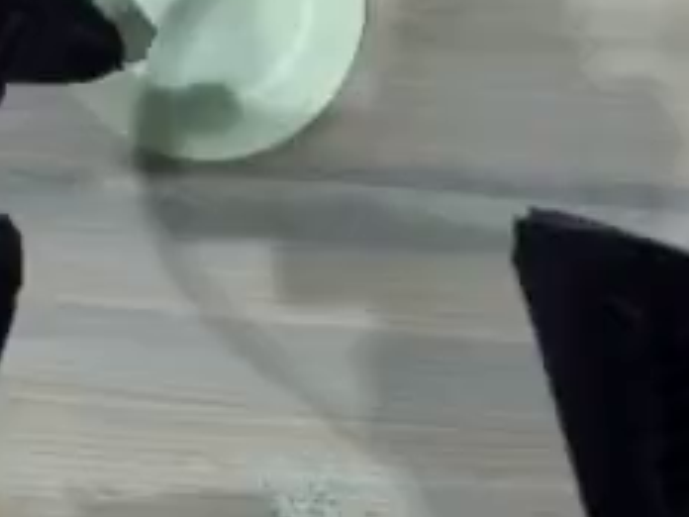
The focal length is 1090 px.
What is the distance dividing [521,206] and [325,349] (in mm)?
93

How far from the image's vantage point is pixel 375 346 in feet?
1.410

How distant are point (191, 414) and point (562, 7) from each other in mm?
211

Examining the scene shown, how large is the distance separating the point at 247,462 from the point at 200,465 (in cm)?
1.9

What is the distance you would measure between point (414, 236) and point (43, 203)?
0.142 metres

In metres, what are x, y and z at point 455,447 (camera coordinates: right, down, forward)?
(0.043, 0.074, 0.443)

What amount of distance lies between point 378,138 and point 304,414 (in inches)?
4.48

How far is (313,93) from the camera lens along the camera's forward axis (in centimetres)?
39.5

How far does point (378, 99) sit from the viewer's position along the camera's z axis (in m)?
0.403

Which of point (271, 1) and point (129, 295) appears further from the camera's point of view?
point (129, 295)

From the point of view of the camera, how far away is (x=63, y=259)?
0.411 m

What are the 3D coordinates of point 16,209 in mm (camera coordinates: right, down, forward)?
(-125, -18, 404)

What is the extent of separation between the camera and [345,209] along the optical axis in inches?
16.30

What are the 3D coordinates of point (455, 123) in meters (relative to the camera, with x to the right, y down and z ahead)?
(0.041, -0.051, 0.408)

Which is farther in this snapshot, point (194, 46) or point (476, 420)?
point (476, 420)

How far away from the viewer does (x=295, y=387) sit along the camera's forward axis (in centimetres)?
43.2

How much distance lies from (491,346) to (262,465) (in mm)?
102

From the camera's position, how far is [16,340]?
41.8 centimetres

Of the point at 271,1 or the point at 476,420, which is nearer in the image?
the point at 271,1

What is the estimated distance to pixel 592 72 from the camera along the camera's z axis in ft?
1.334

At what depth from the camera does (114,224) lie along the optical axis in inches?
16.09
